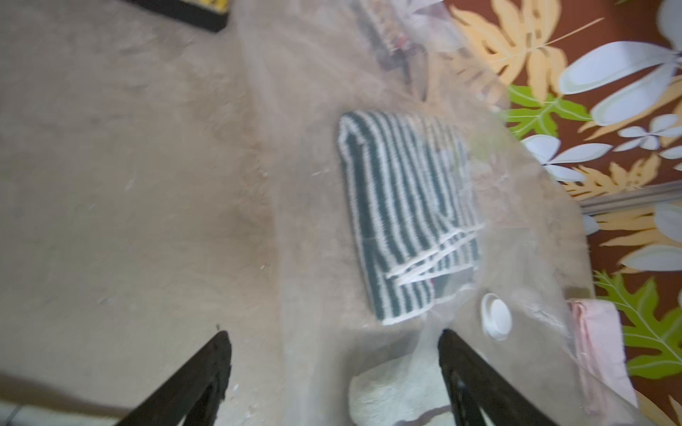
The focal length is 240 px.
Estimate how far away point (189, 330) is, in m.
0.156
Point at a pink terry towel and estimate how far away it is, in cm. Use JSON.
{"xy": [600, 351], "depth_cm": 43.4}
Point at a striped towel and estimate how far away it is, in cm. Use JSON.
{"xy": [403, 154], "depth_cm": 24.9}
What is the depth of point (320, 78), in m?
0.260
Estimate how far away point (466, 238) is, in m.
0.294
